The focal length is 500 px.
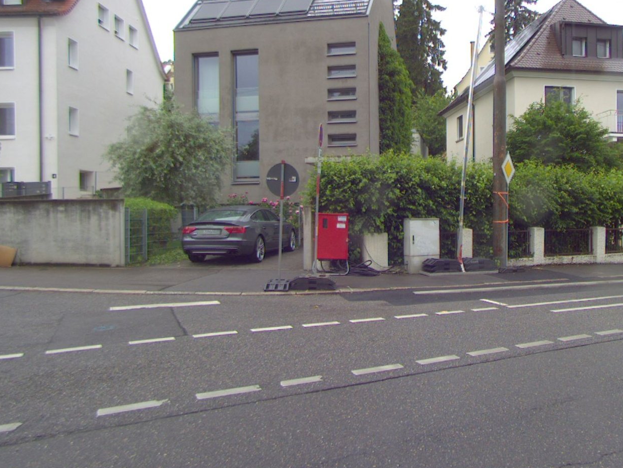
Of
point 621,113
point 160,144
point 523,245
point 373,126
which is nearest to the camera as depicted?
point 523,245

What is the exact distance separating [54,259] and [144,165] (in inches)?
158

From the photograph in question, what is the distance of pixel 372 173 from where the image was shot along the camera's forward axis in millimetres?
11406

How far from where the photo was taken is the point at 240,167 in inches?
784

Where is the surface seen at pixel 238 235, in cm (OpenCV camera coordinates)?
(-171, 3, 1226)

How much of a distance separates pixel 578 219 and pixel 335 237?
29.7 ft

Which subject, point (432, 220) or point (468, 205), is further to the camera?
point (468, 205)

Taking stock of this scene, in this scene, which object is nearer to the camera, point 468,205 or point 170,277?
point 170,277

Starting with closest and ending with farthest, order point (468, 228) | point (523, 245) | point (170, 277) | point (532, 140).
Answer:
point (170, 277) → point (468, 228) → point (523, 245) → point (532, 140)

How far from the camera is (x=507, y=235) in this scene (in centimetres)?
1280

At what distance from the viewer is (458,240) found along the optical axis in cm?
1193

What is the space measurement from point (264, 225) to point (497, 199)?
584cm

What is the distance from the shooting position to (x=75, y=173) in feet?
81.7

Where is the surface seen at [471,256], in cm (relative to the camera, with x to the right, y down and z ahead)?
(373, 51, 1125)

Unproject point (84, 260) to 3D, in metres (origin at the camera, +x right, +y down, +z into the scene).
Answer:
(-5.19, 0.58, 12.41)

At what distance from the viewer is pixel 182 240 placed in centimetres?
1232

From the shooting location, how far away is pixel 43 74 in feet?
76.7

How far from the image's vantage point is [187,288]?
8866 mm

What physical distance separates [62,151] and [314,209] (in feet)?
56.9

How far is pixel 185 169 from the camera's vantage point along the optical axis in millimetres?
15213

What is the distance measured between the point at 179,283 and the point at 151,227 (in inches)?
187

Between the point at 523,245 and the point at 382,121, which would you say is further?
the point at 382,121

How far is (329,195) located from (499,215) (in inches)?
171
